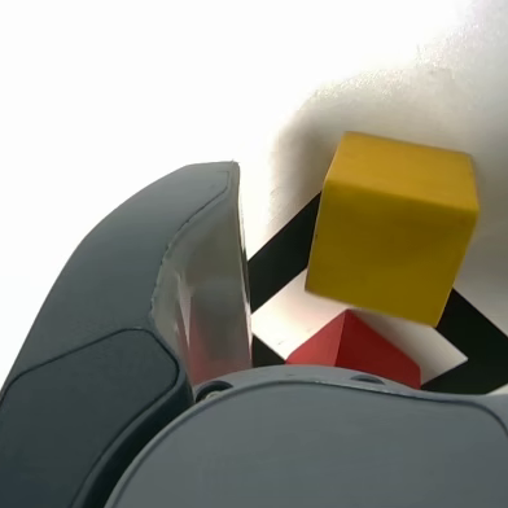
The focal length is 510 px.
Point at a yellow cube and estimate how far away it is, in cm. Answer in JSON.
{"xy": [399, 204], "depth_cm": 13.3}
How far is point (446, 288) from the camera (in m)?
0.140
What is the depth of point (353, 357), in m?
0.185
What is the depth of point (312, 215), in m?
0.188
